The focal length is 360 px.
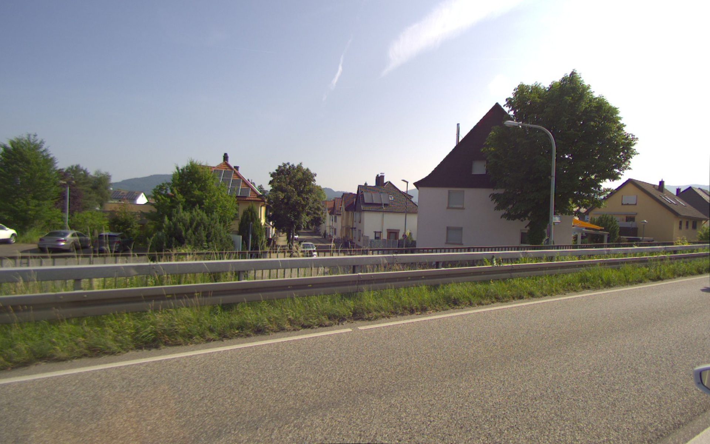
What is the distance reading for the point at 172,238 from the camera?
595 inches

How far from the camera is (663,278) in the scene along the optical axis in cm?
1092

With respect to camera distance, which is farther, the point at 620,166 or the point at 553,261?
the point at 620,166

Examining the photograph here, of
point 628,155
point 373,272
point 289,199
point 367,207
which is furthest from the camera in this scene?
point 367,207

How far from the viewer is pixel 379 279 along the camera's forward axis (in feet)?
21.2

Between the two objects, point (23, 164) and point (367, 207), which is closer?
point (23, 164)

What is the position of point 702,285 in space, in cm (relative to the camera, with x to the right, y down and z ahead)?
(929, 157, 981)

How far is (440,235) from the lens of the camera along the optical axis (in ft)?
102

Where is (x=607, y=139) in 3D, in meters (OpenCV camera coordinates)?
(14.53, -4.76, 21.20)

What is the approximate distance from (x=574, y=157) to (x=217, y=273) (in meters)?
23.9

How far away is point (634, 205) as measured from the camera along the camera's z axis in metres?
45.5

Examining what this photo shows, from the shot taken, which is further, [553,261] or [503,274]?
[553,261]

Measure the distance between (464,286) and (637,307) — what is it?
10.6ft

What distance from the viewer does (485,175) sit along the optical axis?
98.4 feet

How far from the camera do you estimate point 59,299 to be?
1099 cm

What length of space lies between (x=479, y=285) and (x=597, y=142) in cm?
1988

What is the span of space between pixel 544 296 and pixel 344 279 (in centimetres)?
460

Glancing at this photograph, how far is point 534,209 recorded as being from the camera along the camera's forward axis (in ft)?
82.3

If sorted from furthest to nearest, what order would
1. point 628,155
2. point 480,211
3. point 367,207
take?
point 367,207
point 480,211
point 628,155

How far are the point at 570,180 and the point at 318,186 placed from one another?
1817 cm

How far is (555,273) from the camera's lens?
929 cm

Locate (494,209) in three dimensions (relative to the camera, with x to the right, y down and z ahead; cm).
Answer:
(1124, -121, 2993)

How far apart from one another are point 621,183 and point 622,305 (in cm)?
4929
